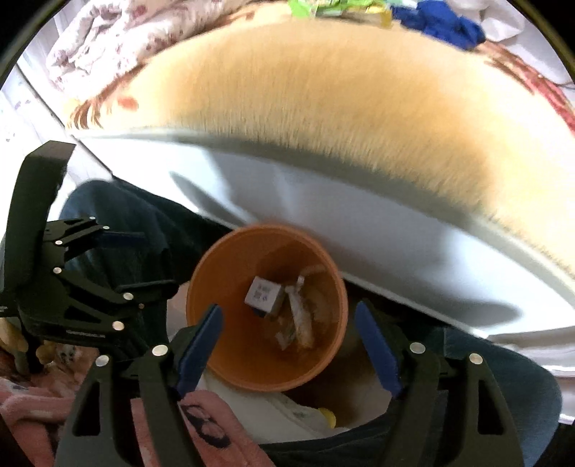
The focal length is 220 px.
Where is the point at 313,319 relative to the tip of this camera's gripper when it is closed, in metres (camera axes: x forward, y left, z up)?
(0.317, -0.050, -0.112)

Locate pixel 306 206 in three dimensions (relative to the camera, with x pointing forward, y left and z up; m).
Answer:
(0.262, -0.020, 0.052)

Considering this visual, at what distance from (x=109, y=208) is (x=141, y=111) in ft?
0.51

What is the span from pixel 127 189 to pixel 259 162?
25.0cm

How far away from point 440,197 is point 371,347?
3.36 inches

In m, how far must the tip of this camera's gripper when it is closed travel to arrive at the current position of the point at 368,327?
0.05

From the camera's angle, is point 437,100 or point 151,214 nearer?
point 437,100

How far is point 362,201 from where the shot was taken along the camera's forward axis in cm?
19.1

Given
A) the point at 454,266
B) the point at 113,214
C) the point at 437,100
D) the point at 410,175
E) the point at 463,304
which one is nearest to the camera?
the point at 437,100

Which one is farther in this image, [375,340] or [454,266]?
[454,266]

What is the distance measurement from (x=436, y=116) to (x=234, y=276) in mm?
399

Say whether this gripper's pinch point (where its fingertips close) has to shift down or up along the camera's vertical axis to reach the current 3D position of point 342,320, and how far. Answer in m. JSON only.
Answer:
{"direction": "down", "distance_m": 0.053}

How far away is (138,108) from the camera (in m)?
0.15

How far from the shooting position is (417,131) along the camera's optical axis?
0.255ft

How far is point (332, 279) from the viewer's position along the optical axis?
1.004ft

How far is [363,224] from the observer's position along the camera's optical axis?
23.3cm

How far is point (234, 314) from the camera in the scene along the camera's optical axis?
422mm

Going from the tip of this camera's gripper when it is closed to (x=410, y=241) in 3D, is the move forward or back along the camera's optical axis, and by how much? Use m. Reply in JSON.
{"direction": "forward", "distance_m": 0.078}

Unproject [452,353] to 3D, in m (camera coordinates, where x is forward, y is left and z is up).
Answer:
(0.191, -0.198, -0.127)

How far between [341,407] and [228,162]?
21.02 inches

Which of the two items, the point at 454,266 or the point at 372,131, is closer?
the point at 372,131

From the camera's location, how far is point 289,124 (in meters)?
0.11

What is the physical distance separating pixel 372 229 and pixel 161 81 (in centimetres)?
26.4

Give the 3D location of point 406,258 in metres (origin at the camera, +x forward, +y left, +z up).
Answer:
(0.247, -0.146, -0.011)

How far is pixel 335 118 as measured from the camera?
9.5 centimetres

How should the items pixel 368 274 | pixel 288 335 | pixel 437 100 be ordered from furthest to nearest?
pixel 288 335, pixel 368 274, pixel 437 100

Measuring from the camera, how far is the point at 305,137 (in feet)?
0.37
